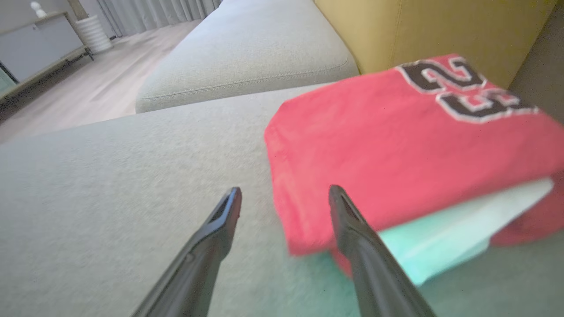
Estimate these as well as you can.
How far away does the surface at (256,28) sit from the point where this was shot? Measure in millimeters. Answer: 628 mm.
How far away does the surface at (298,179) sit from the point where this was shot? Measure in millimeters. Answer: 159 mm.
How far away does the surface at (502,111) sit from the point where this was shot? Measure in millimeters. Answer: 147 mm.
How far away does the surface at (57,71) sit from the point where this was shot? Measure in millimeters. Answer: 2221 mm.
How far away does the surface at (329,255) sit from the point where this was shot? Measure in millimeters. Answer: 144 mm.
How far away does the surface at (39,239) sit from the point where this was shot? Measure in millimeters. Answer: 179 mm.
